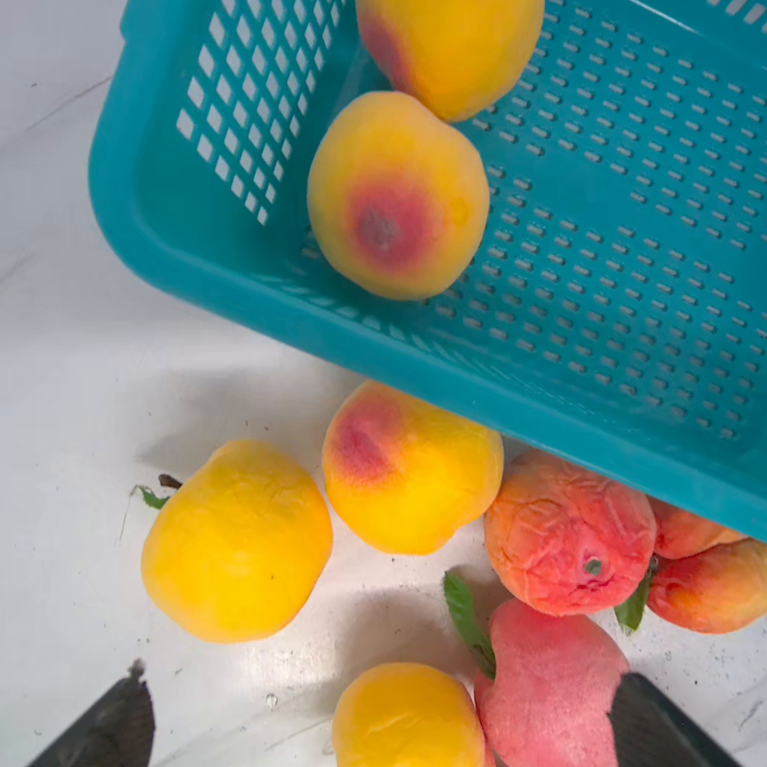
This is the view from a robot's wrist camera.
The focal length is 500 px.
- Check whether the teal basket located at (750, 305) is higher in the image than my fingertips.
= Yes
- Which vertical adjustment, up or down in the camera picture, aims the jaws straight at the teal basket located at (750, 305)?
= up
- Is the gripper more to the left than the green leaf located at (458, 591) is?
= Yes
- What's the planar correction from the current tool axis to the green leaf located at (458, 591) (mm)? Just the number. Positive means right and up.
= [49, -107]
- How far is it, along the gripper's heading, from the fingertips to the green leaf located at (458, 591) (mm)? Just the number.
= 129
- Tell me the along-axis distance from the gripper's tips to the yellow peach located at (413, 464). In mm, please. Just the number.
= 96
